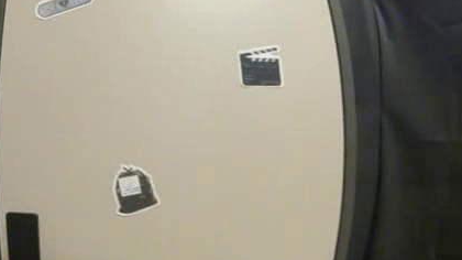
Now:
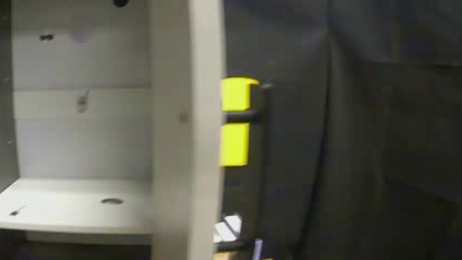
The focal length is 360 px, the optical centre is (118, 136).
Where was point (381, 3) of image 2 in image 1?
[436, 77]
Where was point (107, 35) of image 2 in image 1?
hidden
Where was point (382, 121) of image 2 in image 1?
[434, 202]
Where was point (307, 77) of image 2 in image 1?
[357, 158]
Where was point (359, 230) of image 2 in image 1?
out of view
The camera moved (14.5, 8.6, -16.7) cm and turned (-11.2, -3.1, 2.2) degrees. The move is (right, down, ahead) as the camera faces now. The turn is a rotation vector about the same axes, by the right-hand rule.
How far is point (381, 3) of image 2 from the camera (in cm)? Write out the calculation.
Match in image 1: (436, 77)
Lens distortion: too large to triangulate
Estimated depth ≈ 74.2 cm
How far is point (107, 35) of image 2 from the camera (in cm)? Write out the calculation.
Match in image 1: hidden, so can't triangulate
Estimated depth ≈ 75.8 cm
